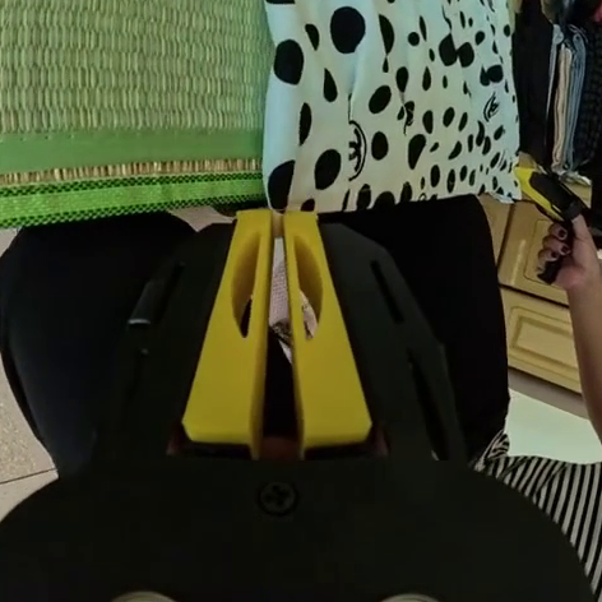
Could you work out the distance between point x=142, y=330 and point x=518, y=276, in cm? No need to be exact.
141 centimeters
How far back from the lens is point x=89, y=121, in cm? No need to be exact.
11 centimeters
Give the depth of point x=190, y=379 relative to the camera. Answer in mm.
74 millimeters
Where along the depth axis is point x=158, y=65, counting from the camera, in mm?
116 millimeters
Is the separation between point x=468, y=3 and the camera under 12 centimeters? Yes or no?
No
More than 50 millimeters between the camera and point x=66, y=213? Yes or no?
Yes
